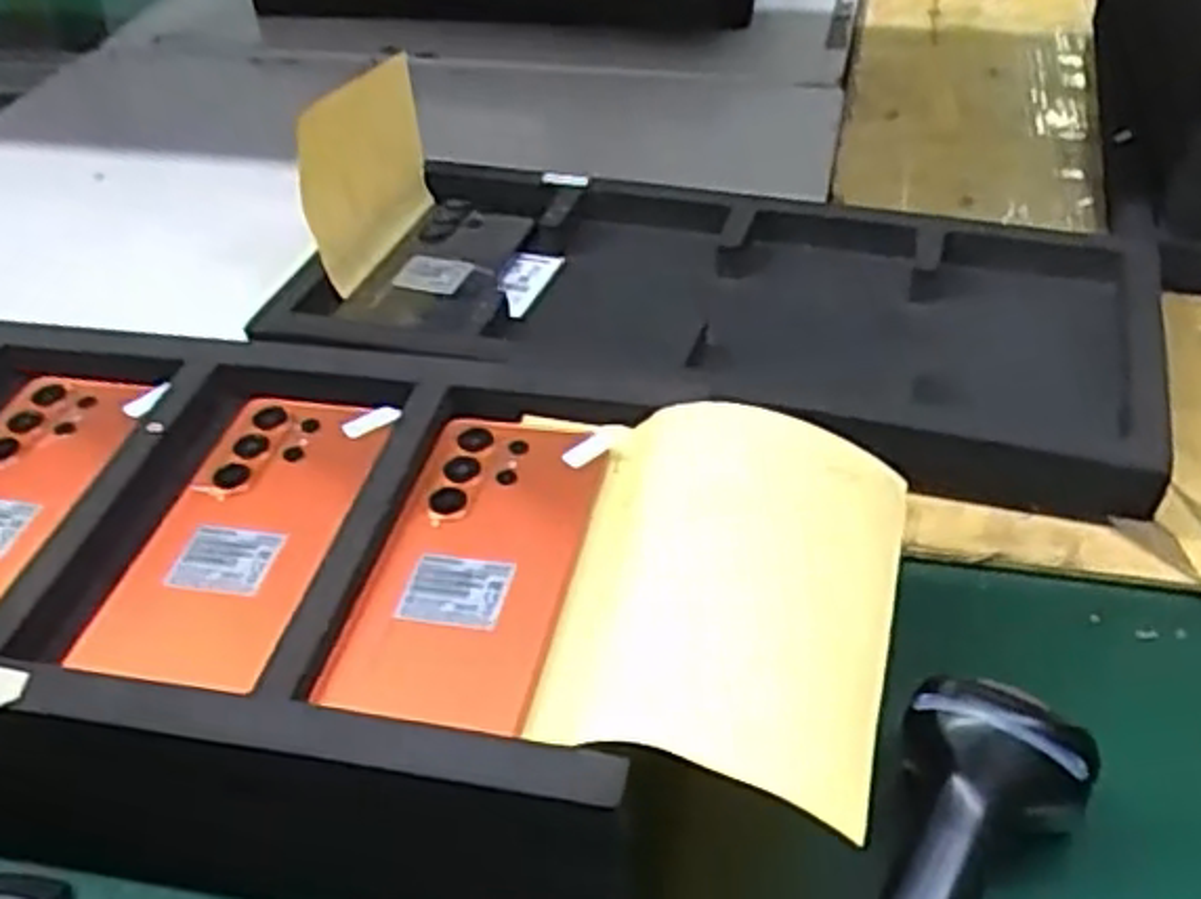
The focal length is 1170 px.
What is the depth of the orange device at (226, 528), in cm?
50.1
